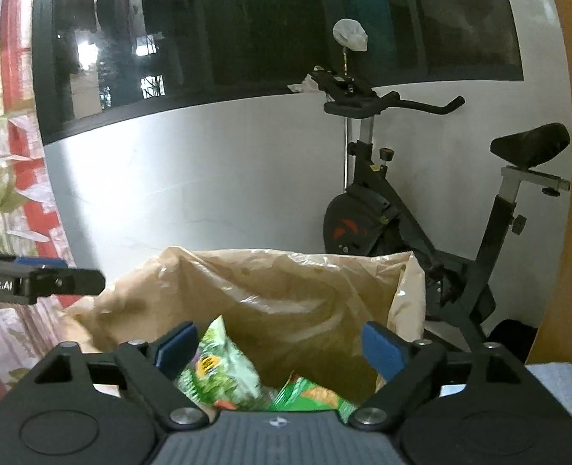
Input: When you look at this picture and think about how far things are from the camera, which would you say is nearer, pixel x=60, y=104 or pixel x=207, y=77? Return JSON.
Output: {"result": "pixel x=60, y=104"}
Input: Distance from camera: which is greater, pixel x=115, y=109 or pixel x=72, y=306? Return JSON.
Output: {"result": "pixel x=115, y=109"}
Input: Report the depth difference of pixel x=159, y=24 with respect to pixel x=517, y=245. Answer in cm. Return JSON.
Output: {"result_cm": 21.4}
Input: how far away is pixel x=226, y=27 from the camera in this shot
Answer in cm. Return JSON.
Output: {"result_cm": 124.4}
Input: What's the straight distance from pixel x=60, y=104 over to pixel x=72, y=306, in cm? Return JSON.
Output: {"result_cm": 119.1}
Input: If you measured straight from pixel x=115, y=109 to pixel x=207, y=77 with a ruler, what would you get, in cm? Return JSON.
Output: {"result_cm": 43.0}
